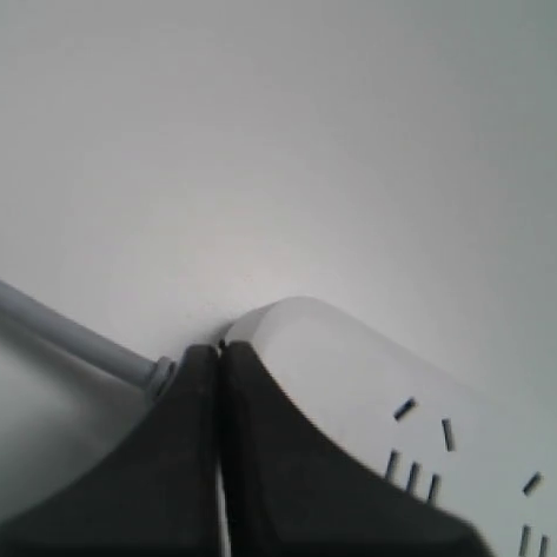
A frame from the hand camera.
* **the power strip @ (x=491, y=464) left/right of gripper:** right
* **the power strip @ (x=491, y=464) range from camera:** 14.8 centimeters
